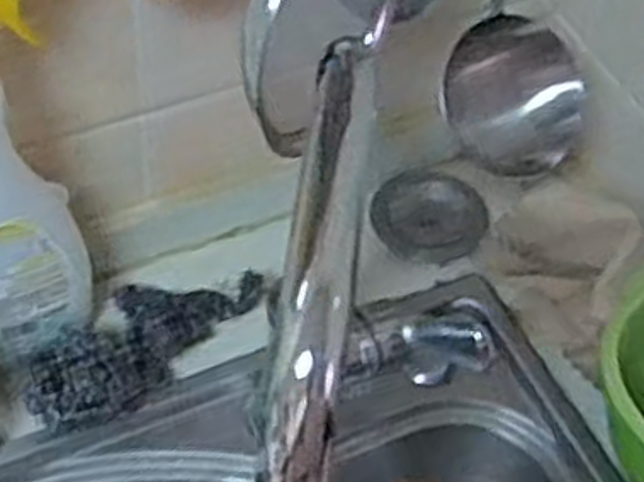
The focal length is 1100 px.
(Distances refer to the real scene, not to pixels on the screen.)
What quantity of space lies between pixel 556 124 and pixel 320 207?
32.7 cm

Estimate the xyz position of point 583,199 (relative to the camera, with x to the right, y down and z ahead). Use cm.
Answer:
(17.3, -2.8, 74.7)

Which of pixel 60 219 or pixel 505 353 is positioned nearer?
pixel 60 219

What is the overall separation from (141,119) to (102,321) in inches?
5.70

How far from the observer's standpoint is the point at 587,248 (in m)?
0.746

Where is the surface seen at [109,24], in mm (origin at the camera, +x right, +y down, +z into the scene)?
(-121, -123, 619)

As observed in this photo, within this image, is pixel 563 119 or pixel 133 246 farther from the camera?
pixel 133 246

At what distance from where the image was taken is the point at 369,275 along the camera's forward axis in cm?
80.1

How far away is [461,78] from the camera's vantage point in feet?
2.168

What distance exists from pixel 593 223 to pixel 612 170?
43 millimetres

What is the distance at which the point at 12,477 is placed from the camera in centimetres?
67.7

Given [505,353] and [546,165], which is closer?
[546,165]

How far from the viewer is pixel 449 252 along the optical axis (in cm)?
80.2

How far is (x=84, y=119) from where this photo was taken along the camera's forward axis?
0.670 metres

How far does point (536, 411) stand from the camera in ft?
2.394

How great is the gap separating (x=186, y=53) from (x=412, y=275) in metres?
0.242

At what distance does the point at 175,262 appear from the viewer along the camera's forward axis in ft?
2.529

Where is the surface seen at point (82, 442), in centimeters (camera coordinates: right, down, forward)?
(-15.1, 12.7, 68.9)

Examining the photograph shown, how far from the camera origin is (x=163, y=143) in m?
0.718

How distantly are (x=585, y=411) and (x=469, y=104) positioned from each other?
222mm

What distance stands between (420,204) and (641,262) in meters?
0.166
